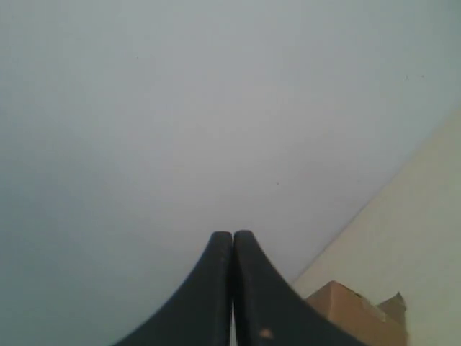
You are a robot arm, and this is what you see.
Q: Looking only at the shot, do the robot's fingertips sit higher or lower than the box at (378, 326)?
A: higher
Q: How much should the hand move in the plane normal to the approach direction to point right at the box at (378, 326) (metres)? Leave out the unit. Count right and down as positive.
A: (+0.162, +0.232)
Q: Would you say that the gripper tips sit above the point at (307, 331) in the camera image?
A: yes
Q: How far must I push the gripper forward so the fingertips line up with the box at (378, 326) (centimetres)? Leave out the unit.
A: 19.8
